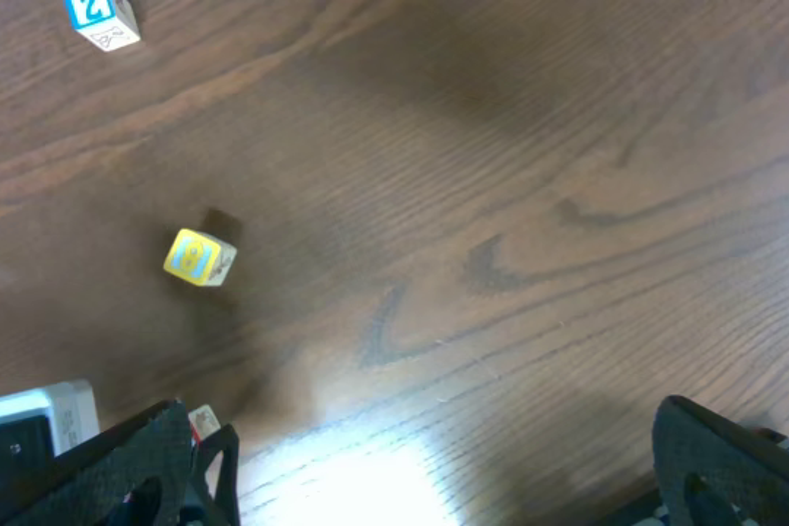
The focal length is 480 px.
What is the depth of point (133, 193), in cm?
34.1
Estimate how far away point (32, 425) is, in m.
0.189
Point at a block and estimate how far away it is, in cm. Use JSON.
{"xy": [200, 257], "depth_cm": 30.8}
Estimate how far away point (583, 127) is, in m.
0.340
